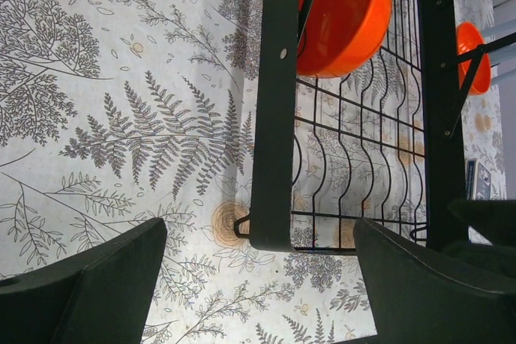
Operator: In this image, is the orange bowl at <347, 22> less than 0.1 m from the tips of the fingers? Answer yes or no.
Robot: No.
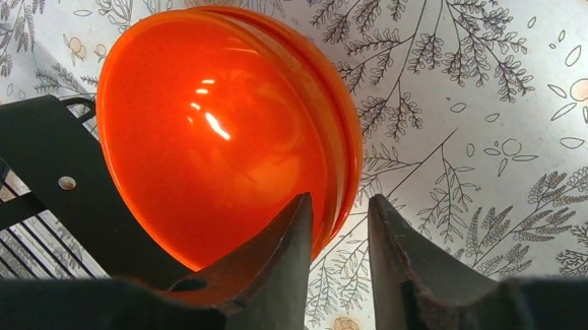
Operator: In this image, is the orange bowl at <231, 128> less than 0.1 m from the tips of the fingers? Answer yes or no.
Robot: Yes.
